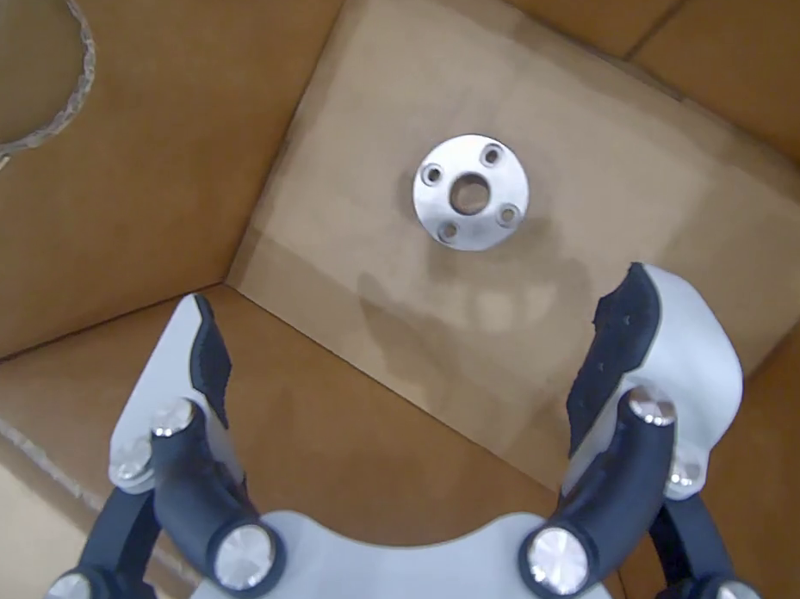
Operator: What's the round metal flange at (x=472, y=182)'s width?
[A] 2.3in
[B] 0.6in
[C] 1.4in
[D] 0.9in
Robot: [A]
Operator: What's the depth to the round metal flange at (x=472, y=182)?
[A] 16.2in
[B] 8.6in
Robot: [B]
